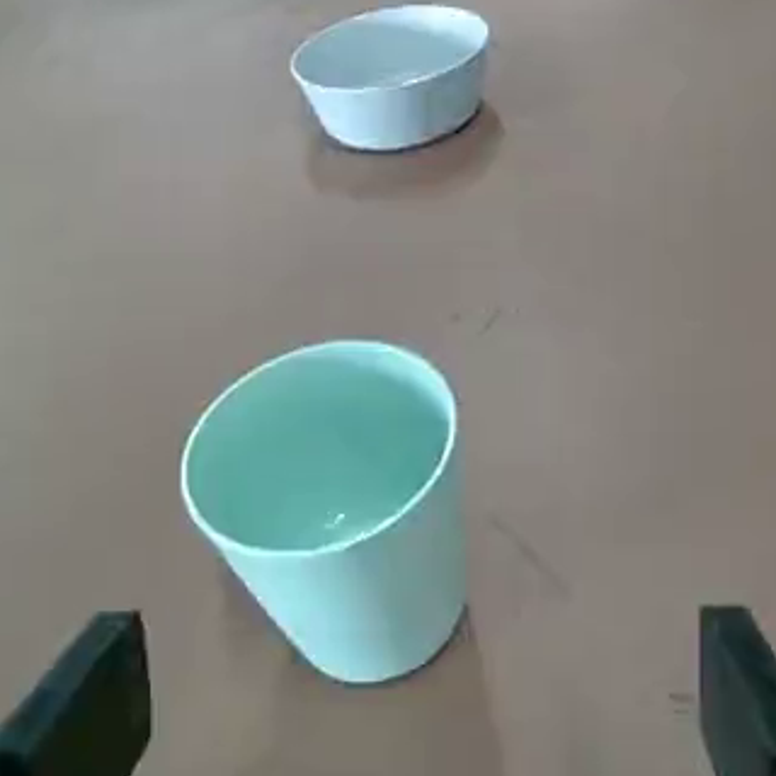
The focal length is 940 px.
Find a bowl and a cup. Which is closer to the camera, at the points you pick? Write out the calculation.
Bowl: at (369, 56), depth: about 59.8 cm
Cup: at (321, 464), depth: about 30.8 cm
Compare the depths: 30.8 < 59.8
Closer: cup
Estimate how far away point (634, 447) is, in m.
0.348
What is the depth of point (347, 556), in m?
0.232
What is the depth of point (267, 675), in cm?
29.4
